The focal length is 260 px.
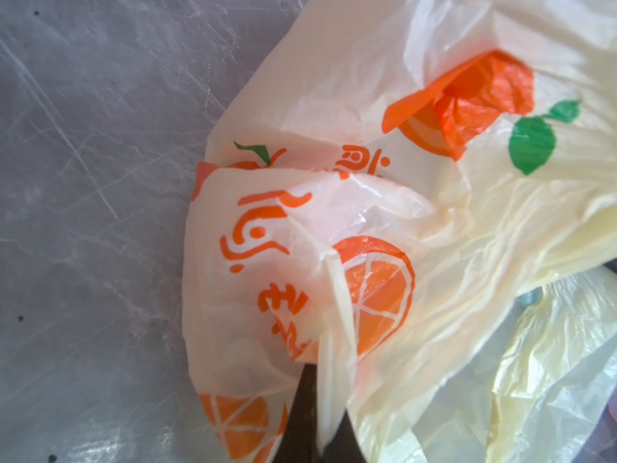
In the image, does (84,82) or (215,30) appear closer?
(84,82)

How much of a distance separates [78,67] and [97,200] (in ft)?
0.257

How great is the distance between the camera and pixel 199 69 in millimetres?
193

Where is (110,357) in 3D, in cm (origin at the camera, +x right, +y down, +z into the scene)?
(-11.3, 6.7, 15.5)

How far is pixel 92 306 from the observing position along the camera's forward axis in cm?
15.5

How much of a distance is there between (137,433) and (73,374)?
48 millimetres

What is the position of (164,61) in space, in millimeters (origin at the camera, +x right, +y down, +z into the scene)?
(-100, -111, 184)

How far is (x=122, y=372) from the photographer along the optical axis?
15.7cm

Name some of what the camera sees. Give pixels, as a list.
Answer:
- film (330, 360)

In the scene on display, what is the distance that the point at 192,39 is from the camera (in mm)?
194

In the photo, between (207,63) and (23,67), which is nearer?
(23,67)

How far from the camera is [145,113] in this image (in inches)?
6.93

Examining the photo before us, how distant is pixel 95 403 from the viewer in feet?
0.494

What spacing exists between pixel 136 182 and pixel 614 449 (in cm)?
60.5

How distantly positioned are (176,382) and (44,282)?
8.9 centimetres

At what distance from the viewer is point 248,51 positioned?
0.211 metres

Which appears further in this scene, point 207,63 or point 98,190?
point 207,63

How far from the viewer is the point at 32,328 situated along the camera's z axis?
0.144 metres
